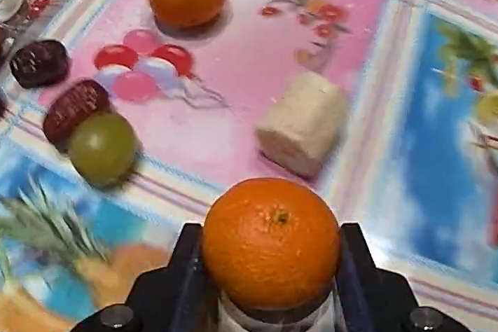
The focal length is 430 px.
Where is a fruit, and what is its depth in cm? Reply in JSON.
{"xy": [271, 234], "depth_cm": 10.0}
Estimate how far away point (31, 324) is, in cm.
12.1
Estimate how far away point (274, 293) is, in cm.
9.9
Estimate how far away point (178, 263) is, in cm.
9.9
